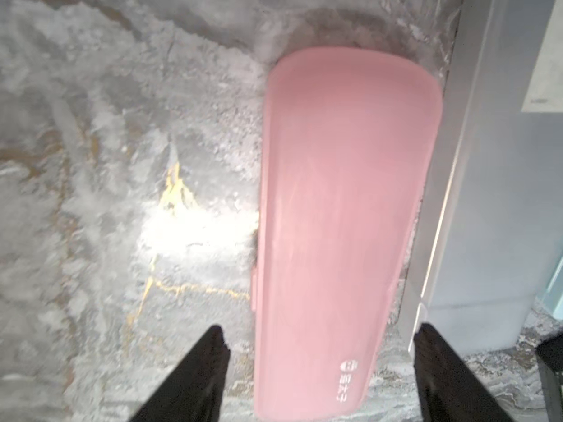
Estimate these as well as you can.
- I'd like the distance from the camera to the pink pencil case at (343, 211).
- around 0.133 meters
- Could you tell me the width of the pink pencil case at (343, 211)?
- around 0.074 meters
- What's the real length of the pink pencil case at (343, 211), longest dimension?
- around 0.218 meters
